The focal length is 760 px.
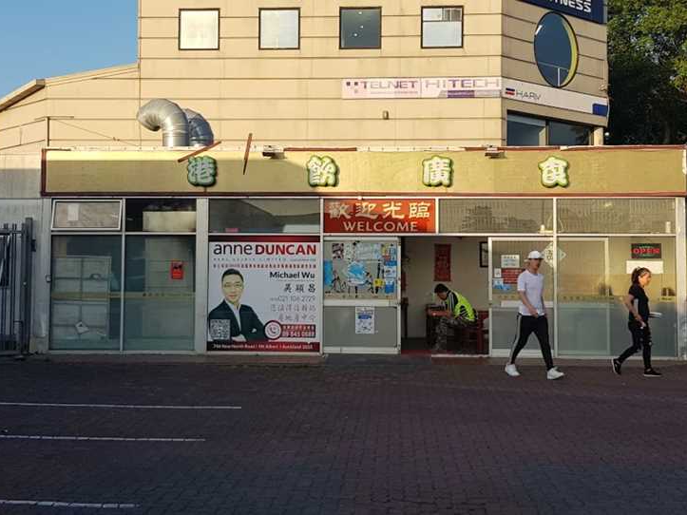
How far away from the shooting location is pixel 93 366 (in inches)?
520

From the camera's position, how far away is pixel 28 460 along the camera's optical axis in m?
6.76

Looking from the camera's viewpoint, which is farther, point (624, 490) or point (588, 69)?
point (588, 69)

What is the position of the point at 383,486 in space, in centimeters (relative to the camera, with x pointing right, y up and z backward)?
(31, -179, -596)

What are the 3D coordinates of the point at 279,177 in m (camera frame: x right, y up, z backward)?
(-1.17, 1.47, -14.02)

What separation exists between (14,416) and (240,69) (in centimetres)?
1311

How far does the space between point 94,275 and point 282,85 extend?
26.5ft

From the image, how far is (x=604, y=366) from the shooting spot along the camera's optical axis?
13.0m

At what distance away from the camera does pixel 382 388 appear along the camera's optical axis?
35.7 ft

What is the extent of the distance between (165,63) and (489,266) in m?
11.0

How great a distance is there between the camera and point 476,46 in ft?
63.5

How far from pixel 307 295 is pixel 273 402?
4.45 m

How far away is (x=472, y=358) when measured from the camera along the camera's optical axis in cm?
1373

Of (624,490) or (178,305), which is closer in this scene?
(624,490)

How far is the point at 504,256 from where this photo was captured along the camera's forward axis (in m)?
13.9

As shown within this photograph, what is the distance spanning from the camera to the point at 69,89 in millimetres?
21372

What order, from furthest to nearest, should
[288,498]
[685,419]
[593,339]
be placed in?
[593,339]
[685,419]
[288,498]

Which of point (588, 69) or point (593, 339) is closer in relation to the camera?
point (593, 339)

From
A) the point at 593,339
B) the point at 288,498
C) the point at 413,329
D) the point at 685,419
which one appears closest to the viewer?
the point at 288,498

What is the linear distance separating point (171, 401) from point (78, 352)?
5.14 m

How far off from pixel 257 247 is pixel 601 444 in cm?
811

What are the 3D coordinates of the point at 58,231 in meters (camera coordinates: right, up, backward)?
(-5.29, 0.48, -14.23)

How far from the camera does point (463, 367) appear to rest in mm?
12853
